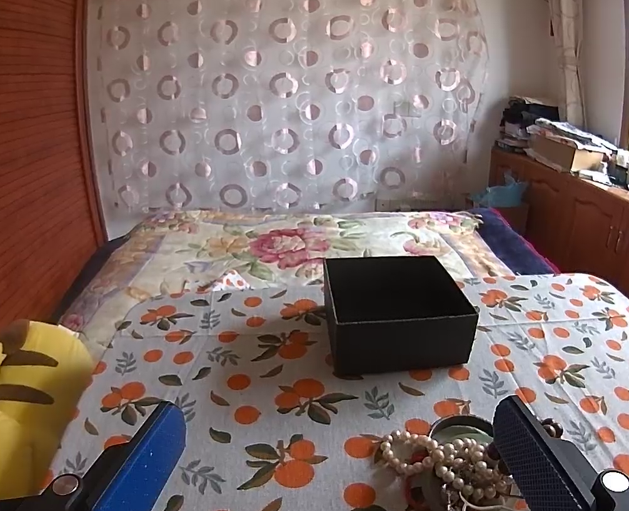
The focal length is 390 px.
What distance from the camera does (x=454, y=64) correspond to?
197.1 cm

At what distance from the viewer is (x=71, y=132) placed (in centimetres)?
103.4

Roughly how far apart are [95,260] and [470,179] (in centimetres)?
208.6

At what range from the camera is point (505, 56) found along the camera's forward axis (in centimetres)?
196.9

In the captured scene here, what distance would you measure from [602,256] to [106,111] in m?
2.663

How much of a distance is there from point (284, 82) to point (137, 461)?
2.161 meters

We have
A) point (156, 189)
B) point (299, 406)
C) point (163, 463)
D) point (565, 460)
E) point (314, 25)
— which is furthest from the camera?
point (156, 189)

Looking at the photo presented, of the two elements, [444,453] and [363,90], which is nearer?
[444,453]

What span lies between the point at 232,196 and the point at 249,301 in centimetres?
185.3

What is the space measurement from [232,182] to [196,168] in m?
0.232

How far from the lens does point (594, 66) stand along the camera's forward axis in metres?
1.580

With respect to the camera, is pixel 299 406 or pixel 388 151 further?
pixel 388 151

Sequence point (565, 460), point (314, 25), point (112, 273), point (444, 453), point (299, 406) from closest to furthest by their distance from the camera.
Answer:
point (565, 460) < point (444, 453) < point (299, 406) < point (112, 273) < point (314, 25)

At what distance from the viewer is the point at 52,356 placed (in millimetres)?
459

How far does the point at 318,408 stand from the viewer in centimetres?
29.2

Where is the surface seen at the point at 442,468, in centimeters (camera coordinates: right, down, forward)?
(8.0, 13.3, 20.6)

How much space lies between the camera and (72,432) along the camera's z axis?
0.256 meters

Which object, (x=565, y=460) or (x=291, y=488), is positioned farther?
(x=291, y=488)

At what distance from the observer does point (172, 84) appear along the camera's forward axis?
1.915 metres

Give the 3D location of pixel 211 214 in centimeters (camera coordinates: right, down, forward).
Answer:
(-41.1, -16.8, 149.2)

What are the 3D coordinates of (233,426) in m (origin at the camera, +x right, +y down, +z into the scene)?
(-0.065, 0.132, 0.274)

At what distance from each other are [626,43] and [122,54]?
108.19 inches

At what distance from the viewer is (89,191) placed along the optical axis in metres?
1.183
